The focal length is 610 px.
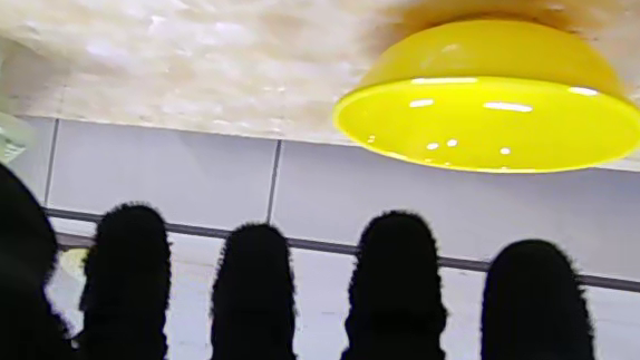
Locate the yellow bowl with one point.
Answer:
(490, 99)

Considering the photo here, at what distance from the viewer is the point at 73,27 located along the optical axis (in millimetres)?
384

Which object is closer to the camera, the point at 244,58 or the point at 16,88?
the point at 244,58

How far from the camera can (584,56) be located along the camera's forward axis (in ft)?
0.908

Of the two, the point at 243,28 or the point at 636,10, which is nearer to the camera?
the point at 636,10

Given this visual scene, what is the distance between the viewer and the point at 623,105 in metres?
0.267

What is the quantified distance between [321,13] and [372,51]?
1.83 inches

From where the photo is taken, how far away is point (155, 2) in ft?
1.104

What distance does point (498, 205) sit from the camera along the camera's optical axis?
56.9 cm

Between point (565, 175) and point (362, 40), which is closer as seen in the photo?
point (362, 40)

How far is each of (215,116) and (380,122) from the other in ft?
0.710

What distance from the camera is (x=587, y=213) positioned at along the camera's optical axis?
22.04 inches

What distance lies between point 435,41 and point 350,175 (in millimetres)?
306

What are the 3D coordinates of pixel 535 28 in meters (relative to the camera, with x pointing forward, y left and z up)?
(0.283, -0.093, 0.064)

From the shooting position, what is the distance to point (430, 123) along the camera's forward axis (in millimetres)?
368

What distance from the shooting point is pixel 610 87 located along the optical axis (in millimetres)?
268

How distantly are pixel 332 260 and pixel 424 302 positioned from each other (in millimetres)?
461

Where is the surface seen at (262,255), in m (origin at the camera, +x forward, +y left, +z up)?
(0.124, 0.012, -0.016)
